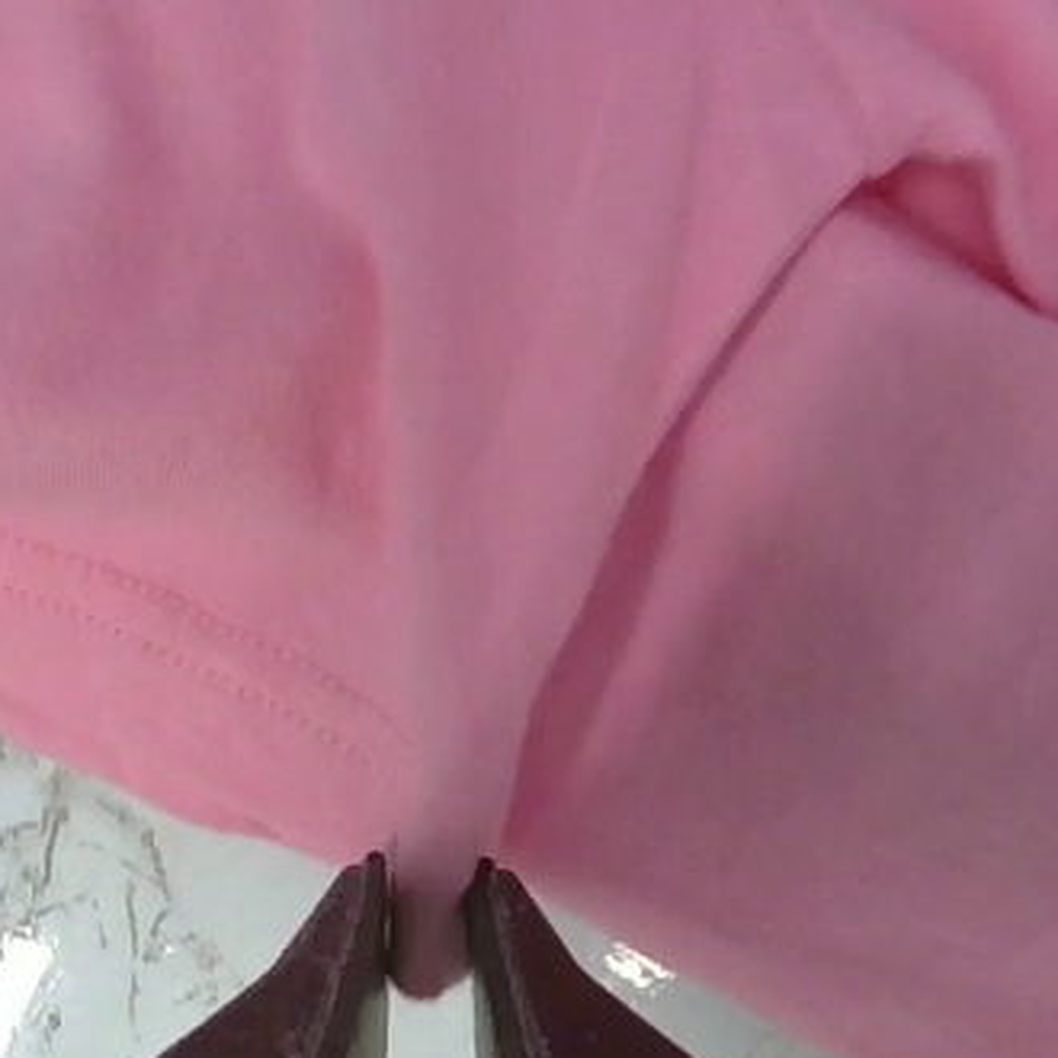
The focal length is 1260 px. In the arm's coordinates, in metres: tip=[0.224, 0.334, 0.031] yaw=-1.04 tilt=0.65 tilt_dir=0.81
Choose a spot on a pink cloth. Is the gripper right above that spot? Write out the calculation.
Pink cloth: at (793, 447)
Going straight down, the gripper lands at: (428, 894)
Offset right in the picture ≈ 0.040 m
Offset up in the picture ≈ 0.052 m
Picture right, in the arm's axes = (cos(yaw), sin(yaw)) = (cos(-1.04), sin(-1.04)) = (0.506, -0.862)
Picture up, in the arm's axes = (-sin(yaw), cos(yaw)) = (0.862, 0.506)
Move = offset right × picture right + offset up × picture up = 0.040 × (0.506, -0.862) + 0.052 × (0.862, 0.506) = (0.065, -0.008) m
Target = tip + move = (0.224, 0.334) + (0.065, -0.008) = (0.289, 0.326) m
Distance to move = √(0.065² + (-0.008)²) = 0.065 m
Lined up (within 0.02 m)? 0.065 ≥ 0.02, so no
